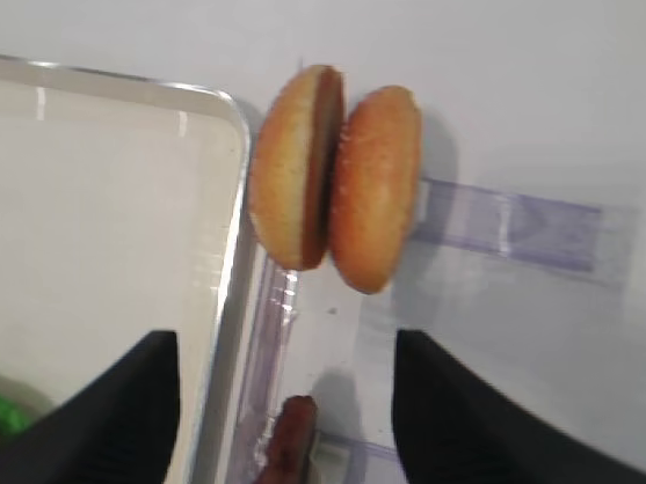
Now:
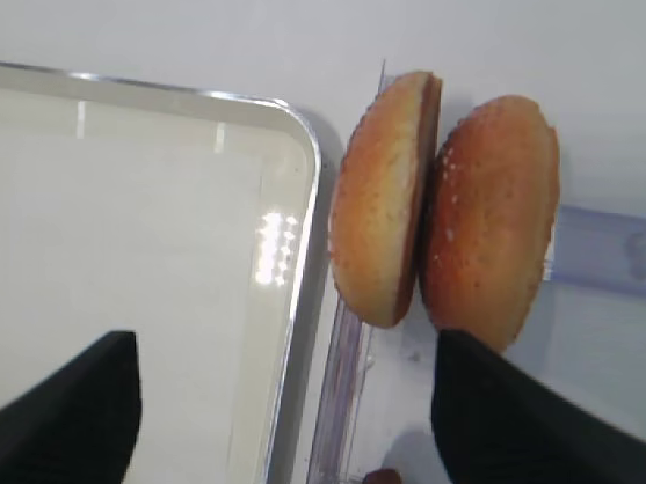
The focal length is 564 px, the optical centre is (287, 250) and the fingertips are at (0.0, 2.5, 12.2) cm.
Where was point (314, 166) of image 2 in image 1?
[245, 145]
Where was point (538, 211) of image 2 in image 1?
[404, 169]
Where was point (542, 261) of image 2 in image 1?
[409, 207]
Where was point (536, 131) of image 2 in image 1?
[405, 110]
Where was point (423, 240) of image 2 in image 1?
[327, 199]
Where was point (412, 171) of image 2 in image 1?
[309, 137]
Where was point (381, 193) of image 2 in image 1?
[285, 153]
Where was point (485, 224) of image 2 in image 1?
[366, 179]
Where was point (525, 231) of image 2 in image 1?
[396, 184]
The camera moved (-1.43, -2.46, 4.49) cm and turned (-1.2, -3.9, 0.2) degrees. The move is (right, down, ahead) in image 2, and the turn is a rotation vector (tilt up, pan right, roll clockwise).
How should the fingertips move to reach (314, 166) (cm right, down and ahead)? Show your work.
Match in image 1: (245, 145)
Lens distortion: small
With the camera's turn undone = (245, 145) rotated by (1.2, 3.9, -0.2) degrees = (283, 133)
Disparity in y = 133 - 166 = -33 px
Pixels from centre = 133 - 250 = -117 px
Depth = (focal length * move down - pixels from centre * move ahead) / disparity = (564 * (-2.46) - (-117) * 4.49) / (-33) = (-1387.44 - (-525.33)) / (-33) = -862.11 / (-33) = 26.1 cm
Right of the camera = (x - centre x) * depth / focal length = (314 - 287) * 26.1 / 564 = 1.2 cm
Down from the camera = (y - centre y) * depth / focal length = (166 - 250) * 26.1 / 564 = -3.9 cm
Offset = (right, down, depth) - fingertips = (1.2, -3.9, 26.1) - (0.0, 2.5, 12.2) = (1.2, -6.4, 13.9) cm
Between the fingers? no
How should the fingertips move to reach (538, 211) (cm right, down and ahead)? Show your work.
Match in image 1: (404, 169)
Lens distortion: small
With the camera's turn undone = (404, 169) rotated by (1.2, 3.9, -0.2) degrees = (445, 155)
Disparity in x = 445 - 538 = -93 px
Pixels from centre = 445 - 287 = 158 px
Depth = (focal length * move right - pixels from centre * move ahead) / disparity = (564 * (-1.43) - 158 * 4.49) / (-93) = (-806.52 - 709.42) / (-93) = -1515.94 / (-93) = 16.3 cm
Right of the camera = (x - centre x) * depth / focal length = (538 - 287) * 16.3 / 564 = 7.3 cm
Down from the camera = (y - centre y) * depth / focal length = (211 - 250) * 16.3 / 564 = -1.1 cm
Offset = (right, down, depth) - fingertips = (7.3, -1.1, 16.3) - (0.0, 2.5, 12.2) = (7.3, -3.6, 4.1) cm
Between the fingers? no
